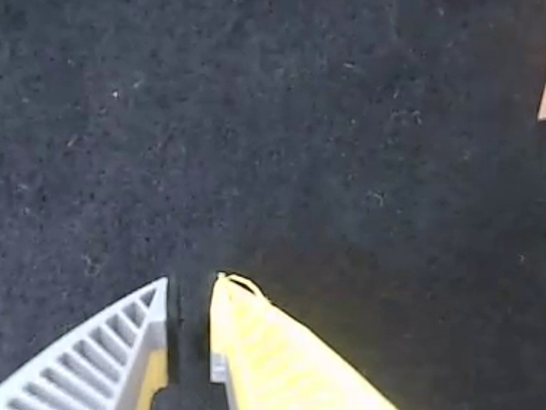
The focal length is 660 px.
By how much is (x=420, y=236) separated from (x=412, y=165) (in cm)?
1.5

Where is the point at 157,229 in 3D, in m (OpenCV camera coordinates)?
(-0.025, 0.005, 0.138)

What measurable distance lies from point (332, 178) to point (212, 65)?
0.035m

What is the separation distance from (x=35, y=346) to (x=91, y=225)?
0.028 m

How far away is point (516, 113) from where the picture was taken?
0.144 metres

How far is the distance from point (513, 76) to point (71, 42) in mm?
93

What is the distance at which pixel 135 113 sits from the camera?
138mm

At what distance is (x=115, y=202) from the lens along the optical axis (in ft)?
0.451

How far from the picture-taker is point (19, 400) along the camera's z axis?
92 mm

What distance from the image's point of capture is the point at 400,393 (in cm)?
14.3

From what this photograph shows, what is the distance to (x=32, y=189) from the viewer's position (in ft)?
0.446

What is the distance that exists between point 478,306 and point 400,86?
1.93 inches

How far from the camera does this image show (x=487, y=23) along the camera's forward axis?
0.143 m

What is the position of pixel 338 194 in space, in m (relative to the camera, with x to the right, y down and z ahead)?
(0.014, -0.002, 0.142)

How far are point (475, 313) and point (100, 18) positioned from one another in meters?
0.101

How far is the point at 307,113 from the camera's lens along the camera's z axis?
141 millimetres

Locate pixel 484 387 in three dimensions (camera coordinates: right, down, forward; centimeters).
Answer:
(4.4, 3.8, 14.5)

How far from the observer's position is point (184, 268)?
139mm
